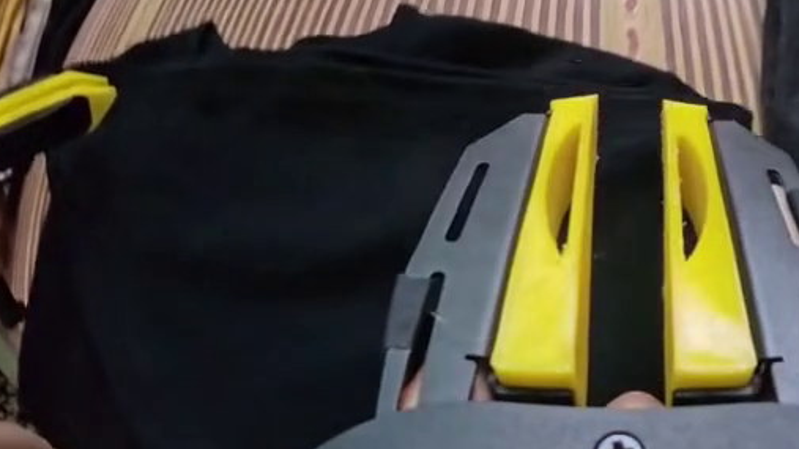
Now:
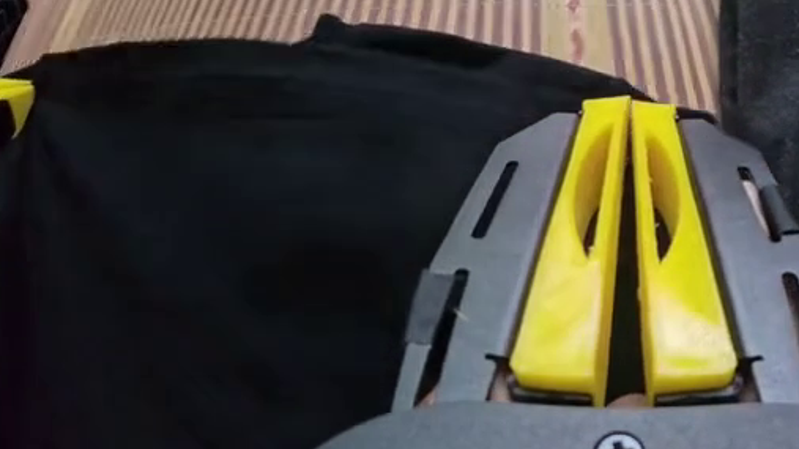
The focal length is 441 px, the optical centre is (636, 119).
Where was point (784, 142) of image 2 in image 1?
out of view
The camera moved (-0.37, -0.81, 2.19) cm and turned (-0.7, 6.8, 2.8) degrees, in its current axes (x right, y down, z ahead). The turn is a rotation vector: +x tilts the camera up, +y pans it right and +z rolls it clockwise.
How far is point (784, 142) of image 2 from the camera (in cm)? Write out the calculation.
In image 1: out of view, so can't triangulate
Depth ≈ 20.3 cm
